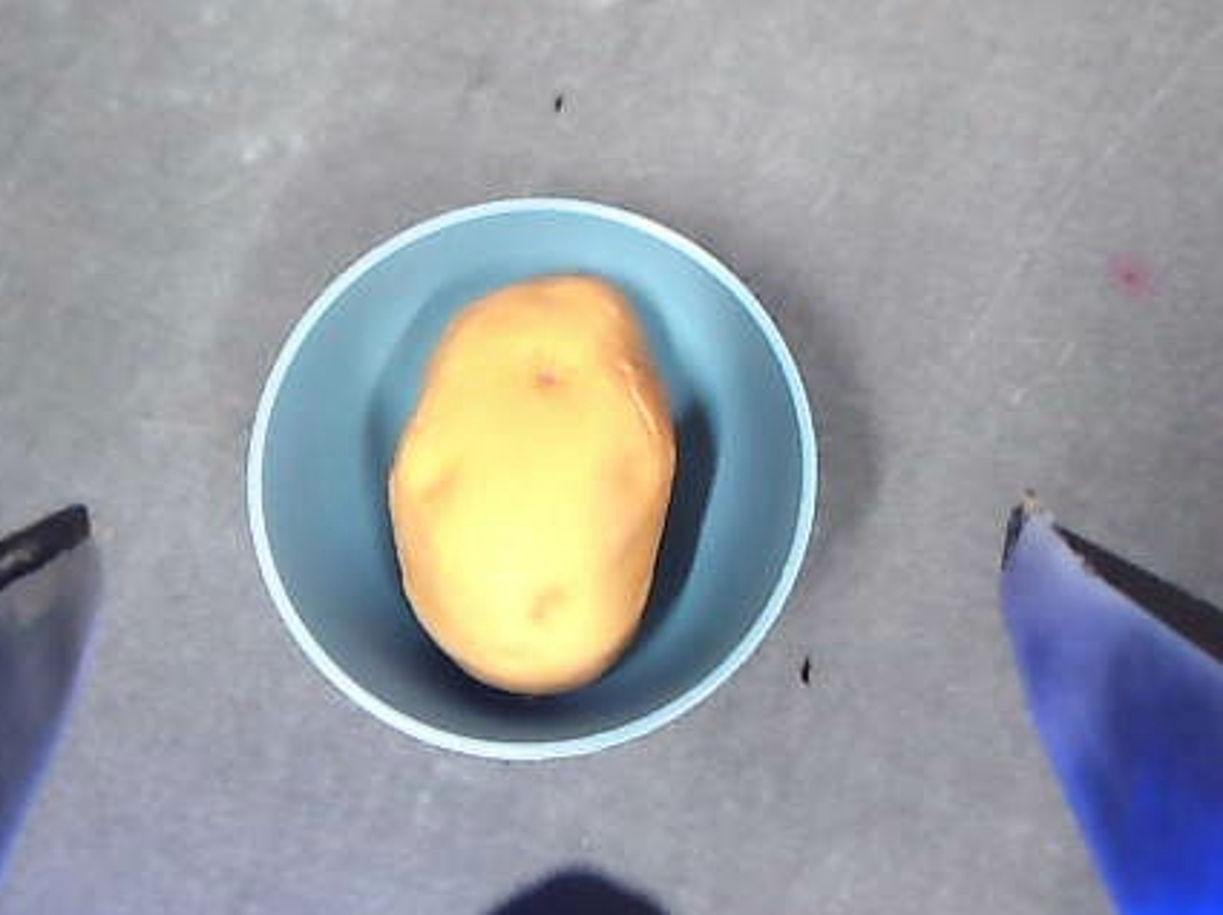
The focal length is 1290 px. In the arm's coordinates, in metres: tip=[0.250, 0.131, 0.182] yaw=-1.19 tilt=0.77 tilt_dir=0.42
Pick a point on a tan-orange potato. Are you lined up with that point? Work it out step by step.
Tan-orange potato: at (536, 481)
Spot straight below the gripper: (572, 687)
Error right in the image: about -0.007 m
Error up in the image: about 0.038 m
Image right, in the arm's axes = (cos(yaw), sin(yaw)) = (cos(-1.19), sin(-1.19)) = (0.372, -0.928)
Image up, in the arm's axes = (-sin(yaw), cos(yaw)) = (0.928, 0.372)
Move = error right * image right + error up * image up = -0.007 * (0.372, -0.928) + 0.038 * (0.928, 0.372) = (0.033, 0.021) m
Goal = tip + move = (0.250, 0.131) + (0.033, 0.021) = (0.283, 0.152) m
Length of the move = sqrt(0.033^2 + 0.021^2) = 0.039 m
Lined up (within 0.02 m)? 0.039 >= 0.02, so no
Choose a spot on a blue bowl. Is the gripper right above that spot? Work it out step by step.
Blue bowl: at (315, 470)
Spot straight below the gripper: (572, 687)
Error right in the image: about -0.055 m
Error up in the image: about 0.043 m
Image right, in the arm's axes = (cos(yaw), sin(yaw)) = (cos(-1.19), sin(-1.19)) = (0.372, -0.928)
Image up, in the arm's axes = (-sin(yaw), cos(yaw)) = (0.928, 0.372)
Move = error right * image right + error up * image up = -0.055 * (0.372, -0.928) + 0.043 * (0.928, 0.372) = (0.019, 0.067) m
Goal = tip + move = (0.250, 0.131) + (0.019, 0.067) = (0.269, 0.198) m
Length of the move = sqrt(0.019^2 + 0.067^2) = 0.070 m
Lined up (within 0.02 m)? 0.070 >= 0.02, so no
